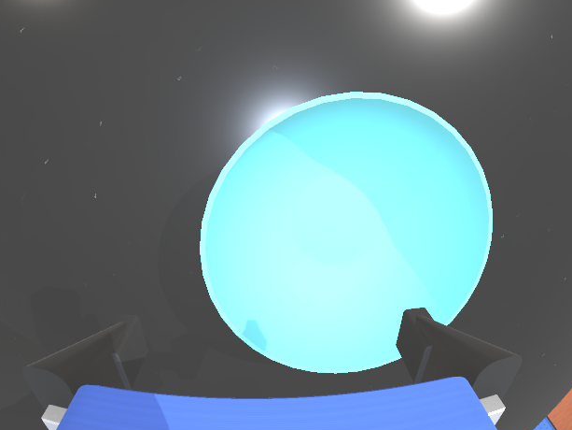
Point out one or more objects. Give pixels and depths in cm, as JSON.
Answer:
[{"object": "bowl", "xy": [344, 230], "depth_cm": 23.6}]

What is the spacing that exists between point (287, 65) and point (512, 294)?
0.978ft

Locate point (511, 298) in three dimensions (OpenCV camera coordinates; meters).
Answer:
(0.231, 0.084, 0.272)

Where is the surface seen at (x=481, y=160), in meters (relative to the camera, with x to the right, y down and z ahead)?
(0.156, -0.043, 0.227)

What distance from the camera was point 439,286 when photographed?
21.0cm

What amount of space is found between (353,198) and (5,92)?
0.990 feet

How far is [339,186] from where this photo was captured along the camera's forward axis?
0.740ft

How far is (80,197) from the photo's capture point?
223 mm

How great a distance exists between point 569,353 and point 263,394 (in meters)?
0.43

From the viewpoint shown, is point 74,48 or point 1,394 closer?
point 74,48

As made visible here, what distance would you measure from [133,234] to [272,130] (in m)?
0.14

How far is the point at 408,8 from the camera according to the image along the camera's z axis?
19.0 cm

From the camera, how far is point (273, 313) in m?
0.22

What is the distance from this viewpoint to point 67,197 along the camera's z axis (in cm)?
22.3

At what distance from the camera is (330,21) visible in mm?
193

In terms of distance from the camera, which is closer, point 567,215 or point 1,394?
point 567,215

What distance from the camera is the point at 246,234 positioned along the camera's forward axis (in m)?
0.21
